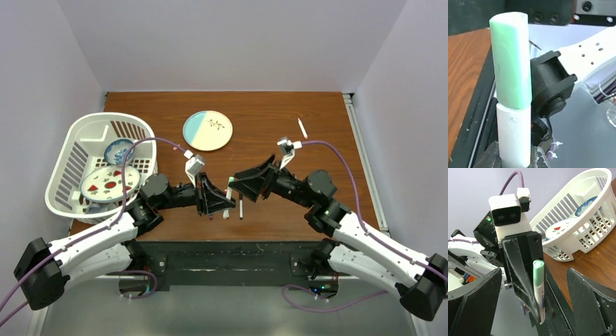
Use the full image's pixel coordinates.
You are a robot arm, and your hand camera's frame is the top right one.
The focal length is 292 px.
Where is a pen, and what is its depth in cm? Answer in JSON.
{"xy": [513, 131], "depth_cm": 10.6}
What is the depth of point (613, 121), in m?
0.801
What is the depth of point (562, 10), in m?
0.168
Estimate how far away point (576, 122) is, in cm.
68.5
